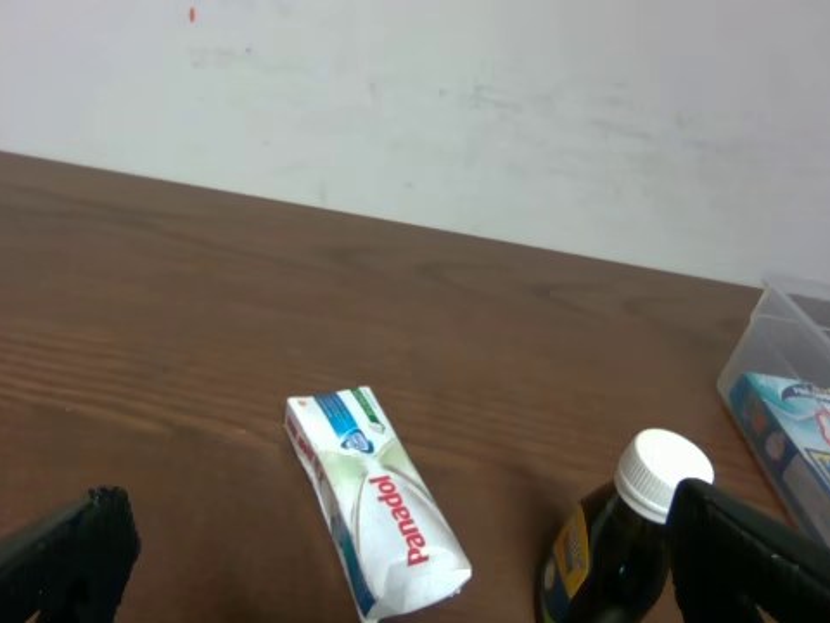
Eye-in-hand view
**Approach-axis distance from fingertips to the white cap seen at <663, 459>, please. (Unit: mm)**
About 91mm along the axis.

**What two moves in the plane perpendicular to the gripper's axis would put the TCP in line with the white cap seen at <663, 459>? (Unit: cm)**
Go 10.1cm right and 6.7cm down.

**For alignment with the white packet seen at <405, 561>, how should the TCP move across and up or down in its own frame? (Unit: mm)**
Shift 7mm right and 131mm down.

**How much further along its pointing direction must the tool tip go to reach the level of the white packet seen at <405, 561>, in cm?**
Roughly 10.0cm.

